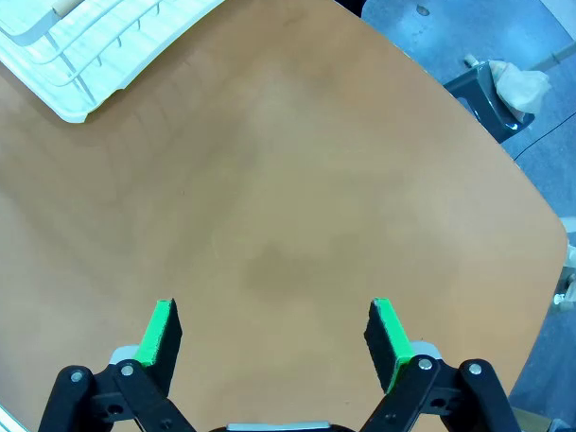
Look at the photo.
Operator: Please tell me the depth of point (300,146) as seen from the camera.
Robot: 0.322m.
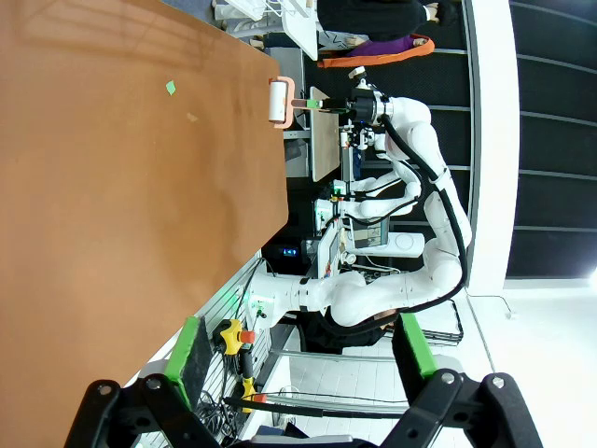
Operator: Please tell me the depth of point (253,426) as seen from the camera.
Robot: 1.043m.
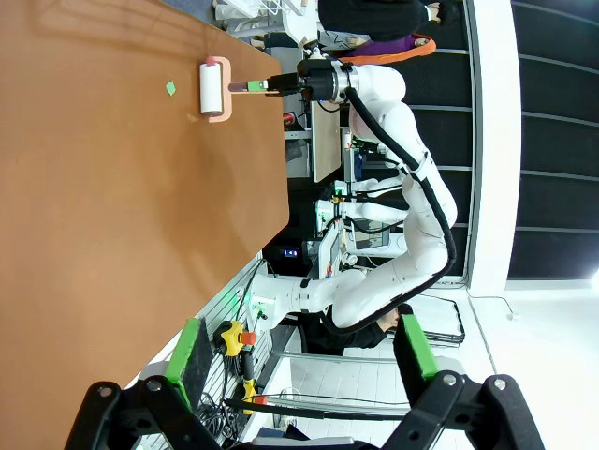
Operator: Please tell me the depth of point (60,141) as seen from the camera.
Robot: 0.321m.
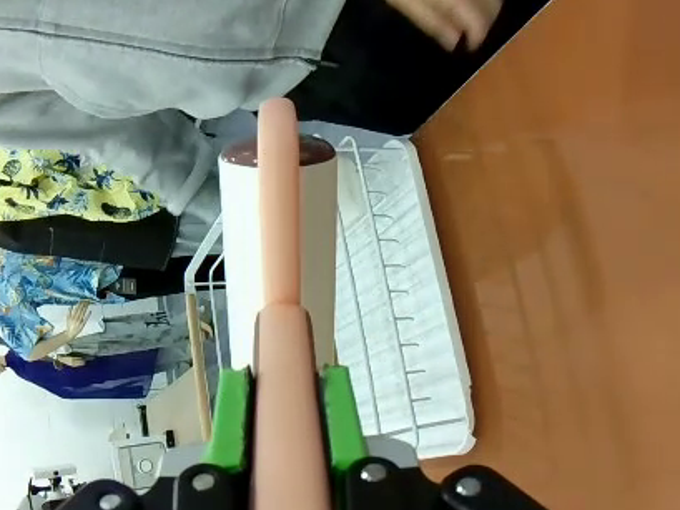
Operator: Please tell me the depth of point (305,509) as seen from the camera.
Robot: 0.106m.
